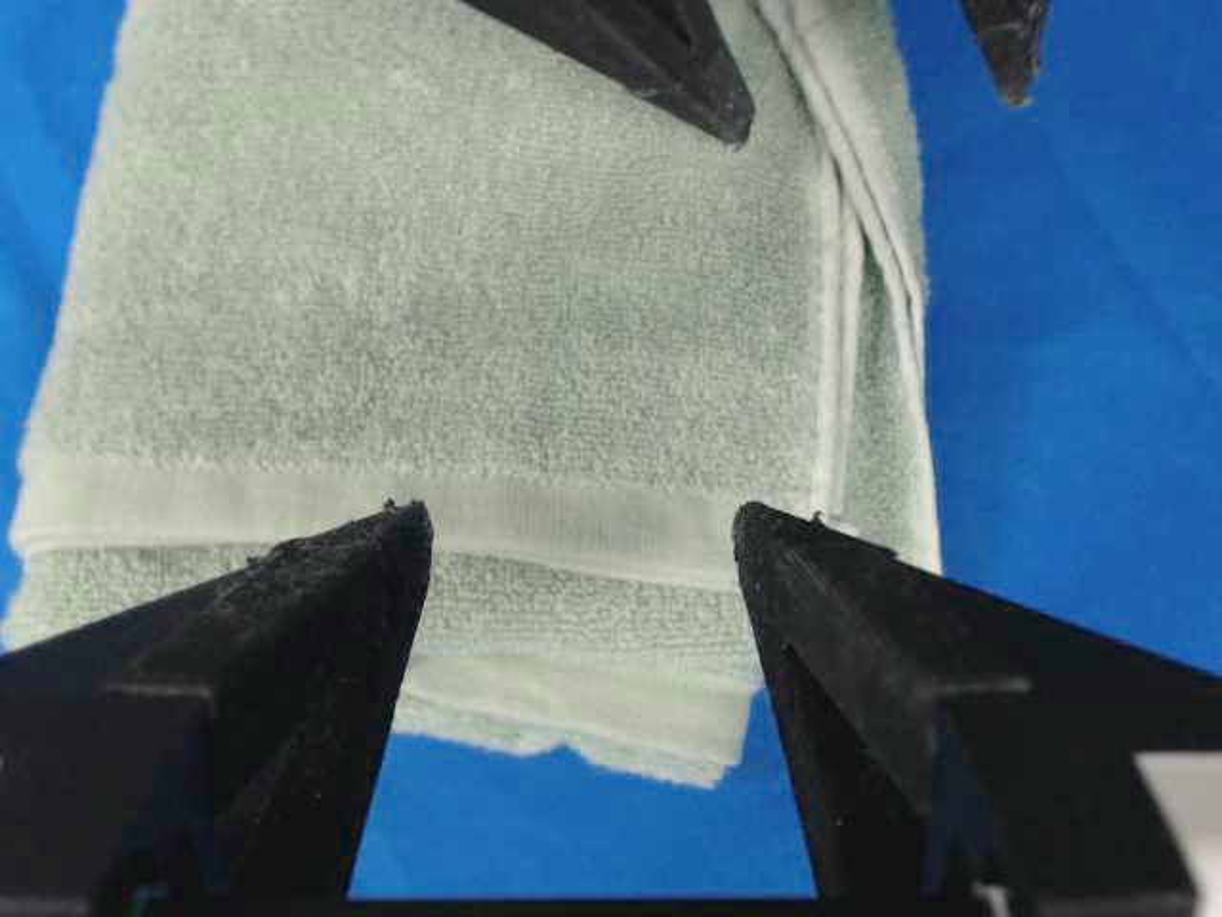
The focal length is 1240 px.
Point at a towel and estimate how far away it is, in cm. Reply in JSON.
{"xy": [392, 256], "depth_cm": 29.5}
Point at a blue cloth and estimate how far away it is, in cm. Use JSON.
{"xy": [1075, 205], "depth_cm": 34.5}
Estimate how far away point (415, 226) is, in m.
0.298
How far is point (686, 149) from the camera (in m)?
0.305
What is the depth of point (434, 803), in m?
0.314
